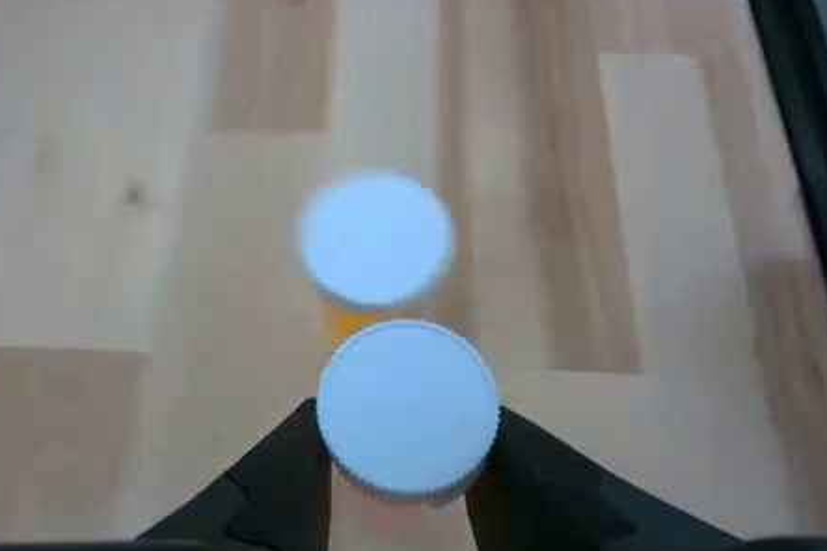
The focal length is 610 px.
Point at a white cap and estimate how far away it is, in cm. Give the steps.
Position in the image: (408, 404)
Edges: (317, 409), (498, 409)
Apparent span = 498 - 317 = 181 px
True span ≈ 2.6 cm
Distance from the camera = focal length · true span / apparent span = 610 · 2.6 / 181 = 8.8 cm
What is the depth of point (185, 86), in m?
0.20
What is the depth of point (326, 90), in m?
0.19
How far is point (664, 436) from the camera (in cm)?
15.1
